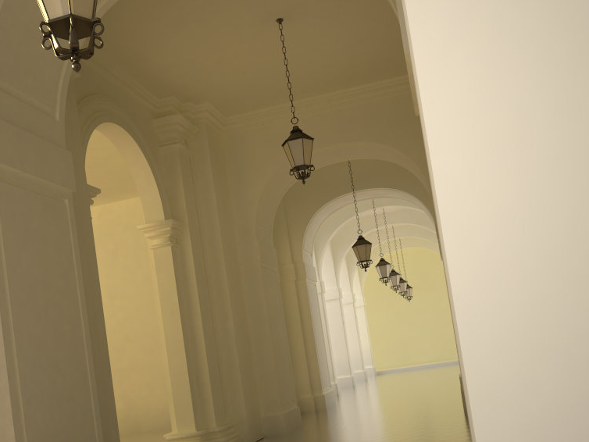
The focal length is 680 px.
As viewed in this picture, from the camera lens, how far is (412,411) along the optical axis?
1444 centimetres

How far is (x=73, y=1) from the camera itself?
3904mm

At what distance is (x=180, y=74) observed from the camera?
12.1m

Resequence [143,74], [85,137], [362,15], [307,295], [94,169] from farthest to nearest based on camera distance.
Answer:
[307,295], [94,169], [143,74], [362,15], [85,137]

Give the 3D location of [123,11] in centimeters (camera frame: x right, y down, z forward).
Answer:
(-236, -287, 990)

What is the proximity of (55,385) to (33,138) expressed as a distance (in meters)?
2.36

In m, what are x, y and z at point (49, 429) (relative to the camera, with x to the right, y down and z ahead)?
(-2.18, 1.84, 5.88)

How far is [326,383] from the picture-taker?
60.5 ft

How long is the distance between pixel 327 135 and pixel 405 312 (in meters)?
26.8

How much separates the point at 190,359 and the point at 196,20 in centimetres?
562

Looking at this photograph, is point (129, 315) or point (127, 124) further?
point (129, 315)

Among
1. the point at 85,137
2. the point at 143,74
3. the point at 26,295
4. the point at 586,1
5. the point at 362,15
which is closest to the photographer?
the point at 586,1

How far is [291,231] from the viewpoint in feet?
61.1

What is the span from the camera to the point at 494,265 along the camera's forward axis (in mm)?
430

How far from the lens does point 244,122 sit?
568 inches

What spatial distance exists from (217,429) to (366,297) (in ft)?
94.6

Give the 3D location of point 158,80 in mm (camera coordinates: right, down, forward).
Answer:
(-2351, -2398, 12251)

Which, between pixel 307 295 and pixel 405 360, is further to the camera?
pixel 405 360

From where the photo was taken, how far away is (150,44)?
431 inches

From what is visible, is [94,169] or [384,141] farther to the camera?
[94,169]

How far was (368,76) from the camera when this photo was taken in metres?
13.5

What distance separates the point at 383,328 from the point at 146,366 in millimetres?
22645

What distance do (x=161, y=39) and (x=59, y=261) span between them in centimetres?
522
